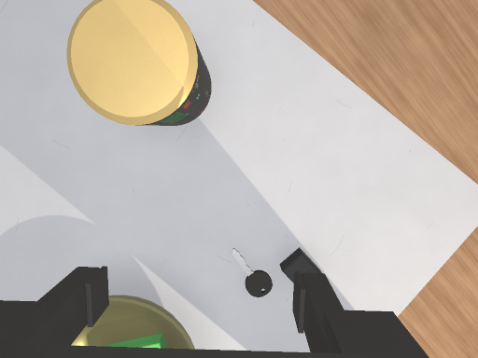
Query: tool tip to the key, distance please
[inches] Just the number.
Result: 6.9
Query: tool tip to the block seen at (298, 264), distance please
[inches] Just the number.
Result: 6.6
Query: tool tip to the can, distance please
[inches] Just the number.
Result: 4.4
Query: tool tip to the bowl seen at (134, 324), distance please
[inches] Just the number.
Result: 8.3
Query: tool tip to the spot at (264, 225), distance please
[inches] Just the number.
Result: 6.6
